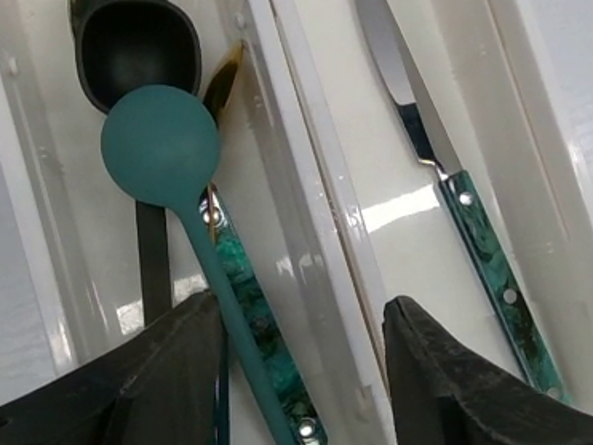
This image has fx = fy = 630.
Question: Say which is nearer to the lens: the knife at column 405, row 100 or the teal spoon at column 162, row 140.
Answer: The teal spoon

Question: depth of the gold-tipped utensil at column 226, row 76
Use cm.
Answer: 24.2 centimetres

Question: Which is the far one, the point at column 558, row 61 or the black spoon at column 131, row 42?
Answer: The point at column 558, row 61

